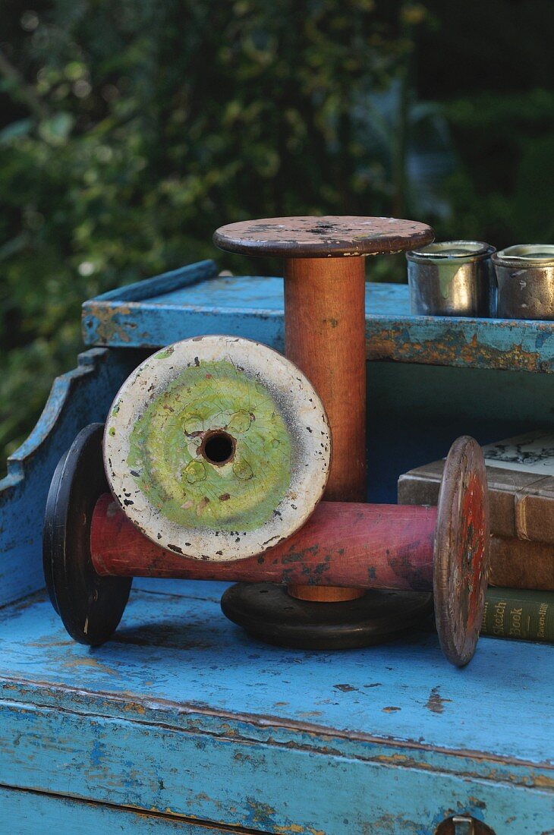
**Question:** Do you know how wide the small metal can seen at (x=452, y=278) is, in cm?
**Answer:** 5.2cm.

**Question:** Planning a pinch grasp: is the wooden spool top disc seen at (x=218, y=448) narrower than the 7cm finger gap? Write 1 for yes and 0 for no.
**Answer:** 0

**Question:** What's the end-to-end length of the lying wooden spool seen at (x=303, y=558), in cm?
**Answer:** 24.3cm.

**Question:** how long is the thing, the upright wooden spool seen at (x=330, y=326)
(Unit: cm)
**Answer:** 21.3cm.

